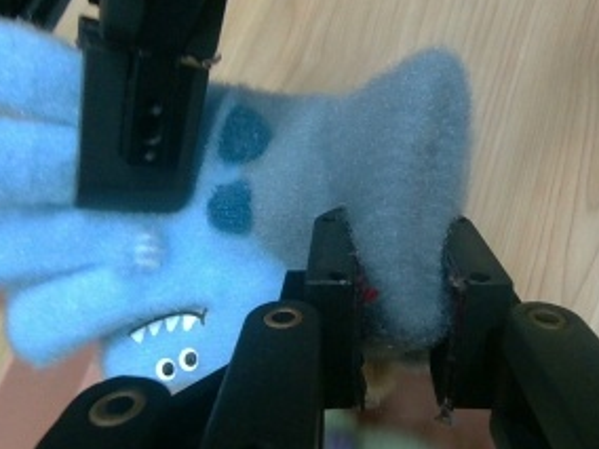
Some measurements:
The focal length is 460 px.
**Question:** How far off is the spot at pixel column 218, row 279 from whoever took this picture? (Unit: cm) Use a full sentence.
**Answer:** In this image, the depth of the spot at pixel column 218, row 279 is roughly 12.0 cm.

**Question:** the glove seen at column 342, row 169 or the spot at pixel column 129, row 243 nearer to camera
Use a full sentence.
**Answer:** In the comparison between the glove seen at column 342, row 169 and the spot at pixel column 129, row 243, the closer to the camera is the glove seen at column 342, row 169.

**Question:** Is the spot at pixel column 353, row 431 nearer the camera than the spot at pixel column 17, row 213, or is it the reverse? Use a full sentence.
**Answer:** Of the spot at pixel column 353, row 431 and the spot at pixel column 17, row 213, the shallower in depth is the spot at pixel column 17, row 213.

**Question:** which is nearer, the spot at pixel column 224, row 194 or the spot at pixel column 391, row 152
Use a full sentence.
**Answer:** In the depth comparison of the spot at pixel column 224, row 194 and the spot at pixel column 391, row 152, the closer one is the spot at pixel column 391, row 152.

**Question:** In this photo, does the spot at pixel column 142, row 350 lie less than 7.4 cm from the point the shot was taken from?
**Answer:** No.

